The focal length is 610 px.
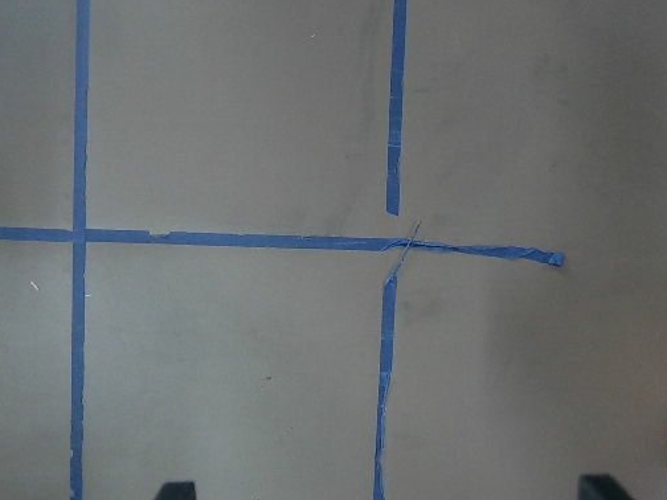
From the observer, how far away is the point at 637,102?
1.555 feet

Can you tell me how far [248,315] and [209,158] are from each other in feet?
0.413

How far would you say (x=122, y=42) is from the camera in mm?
475

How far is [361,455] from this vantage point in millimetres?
487

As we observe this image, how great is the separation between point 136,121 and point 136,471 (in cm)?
27.8

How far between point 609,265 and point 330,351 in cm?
22.9

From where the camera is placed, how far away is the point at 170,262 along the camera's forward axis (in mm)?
482

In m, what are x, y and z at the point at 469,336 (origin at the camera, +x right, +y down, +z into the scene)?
(0.107, 0.068, 0.482)

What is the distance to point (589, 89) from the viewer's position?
474mm

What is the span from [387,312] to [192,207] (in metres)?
0.173

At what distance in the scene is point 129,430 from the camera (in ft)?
1.604

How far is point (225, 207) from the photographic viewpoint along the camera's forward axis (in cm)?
48.0

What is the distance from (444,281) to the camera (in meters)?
0.481

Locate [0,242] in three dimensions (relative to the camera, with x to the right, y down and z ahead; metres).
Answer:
(-0.261, -0.006, 0.483)

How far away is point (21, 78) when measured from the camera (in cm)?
47.8

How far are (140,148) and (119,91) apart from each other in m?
0.046

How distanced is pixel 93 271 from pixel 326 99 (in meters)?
0.226

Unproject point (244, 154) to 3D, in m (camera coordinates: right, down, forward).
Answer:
(-0.069, -0.074, 0.478)
